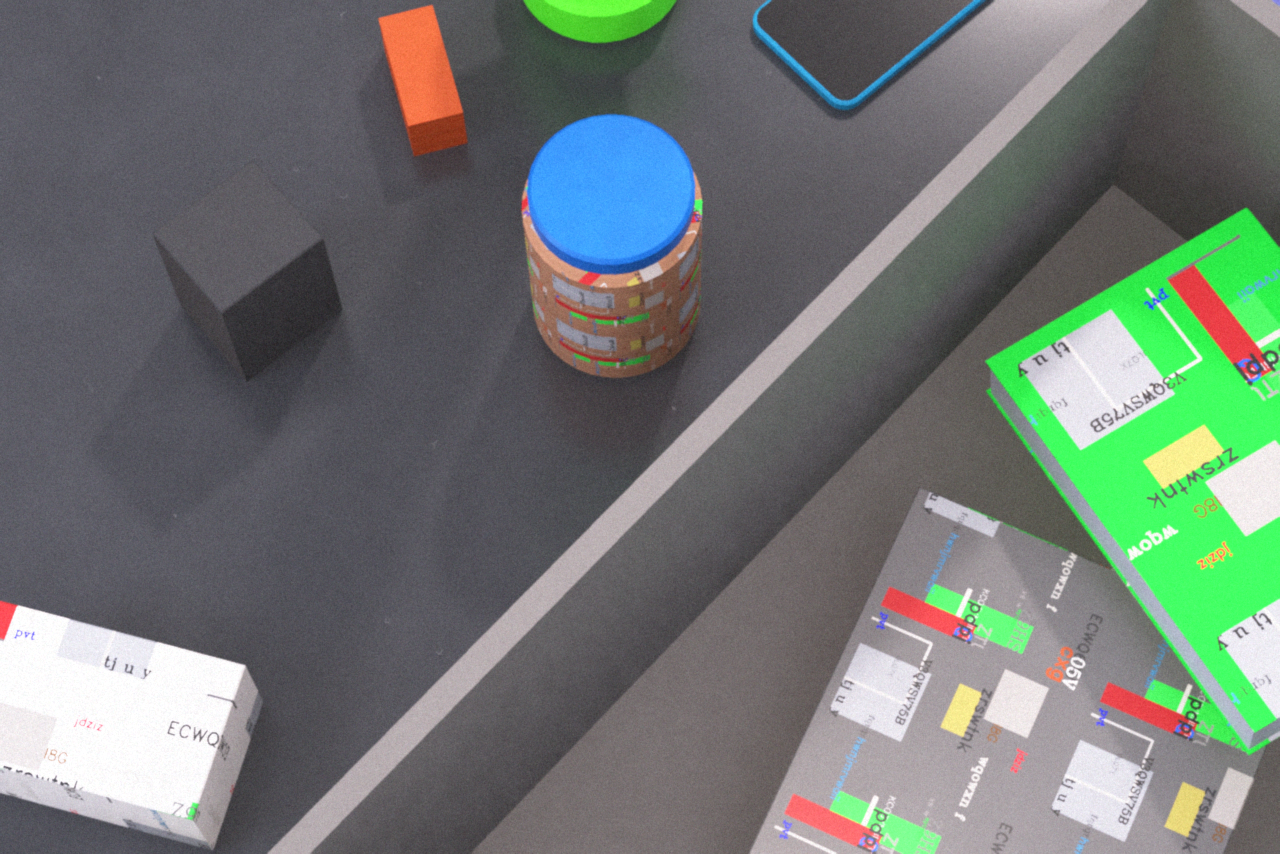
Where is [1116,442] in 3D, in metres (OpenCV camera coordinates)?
(0.222, 0.007, 1.293)

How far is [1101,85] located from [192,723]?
51.8 cm

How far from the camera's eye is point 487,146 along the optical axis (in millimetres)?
1477

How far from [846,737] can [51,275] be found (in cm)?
48.9

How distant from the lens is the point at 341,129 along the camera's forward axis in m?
1.482

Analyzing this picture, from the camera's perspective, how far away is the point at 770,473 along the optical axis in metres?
1.291

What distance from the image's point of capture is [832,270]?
1447 millimetres

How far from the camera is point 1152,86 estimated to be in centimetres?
135.7

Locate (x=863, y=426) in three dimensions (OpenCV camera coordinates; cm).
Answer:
(11.1, 0.0, 137.8)

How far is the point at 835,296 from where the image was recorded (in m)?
1.199

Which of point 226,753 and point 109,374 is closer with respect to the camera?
point 226,753

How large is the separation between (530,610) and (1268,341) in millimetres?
393

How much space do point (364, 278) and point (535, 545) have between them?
0.175m

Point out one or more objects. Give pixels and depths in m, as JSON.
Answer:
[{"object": "jar", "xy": [613, 245], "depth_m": 1.305}]

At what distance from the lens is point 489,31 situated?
1504 mm

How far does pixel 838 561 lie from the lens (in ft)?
4.536

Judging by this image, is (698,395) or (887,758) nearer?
(887,758)
